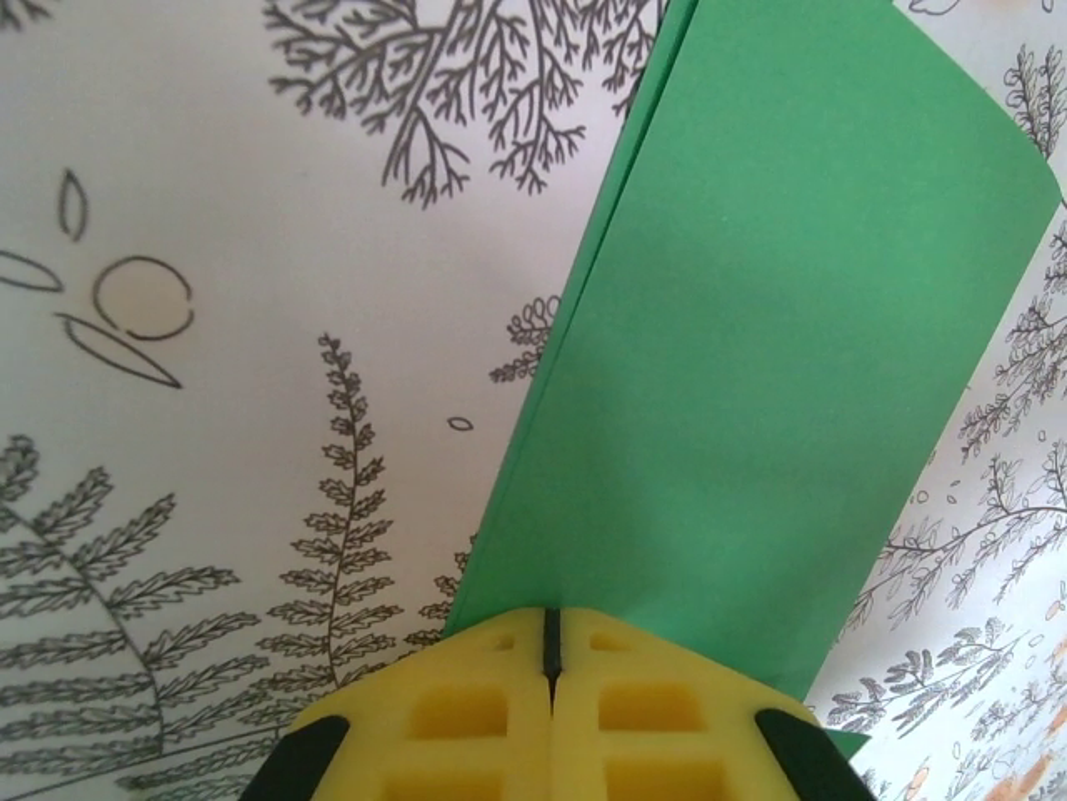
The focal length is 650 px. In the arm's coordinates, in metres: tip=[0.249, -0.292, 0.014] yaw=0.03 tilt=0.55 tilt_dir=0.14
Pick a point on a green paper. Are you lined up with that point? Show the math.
Green paper: at (791, 287)
Going straight down, the gripper lands at: (546, 633)
Error right in the picture ≈ 0.041 m
Error up in the picture ≈ 0.046 m
Picture right, in the arm's axes = (cos(yaw), sin(yaw)) = (cos(0.03), sin(0.03)) = (1.000, 0.030)
Picture up, in the arm's axes = (-sin(yaw), cos(yaw)) = (-0.030, 1.000)
Move = error right * picture right + error up * picture up = 0.041 * (1.000, 0.030) + 0.046 * (-0.030, 1.000) = (0.040, 0.047) m
Target = tip + move = (0.249, -0.292) + (0.040, 0.047) = (0.289, -0.245) m
Length of the move = sqrt(0.040^2 + 0.047^2) = 0.062 m
Lined up (within 0.02 m)? 0.062 >= 0.02, so no
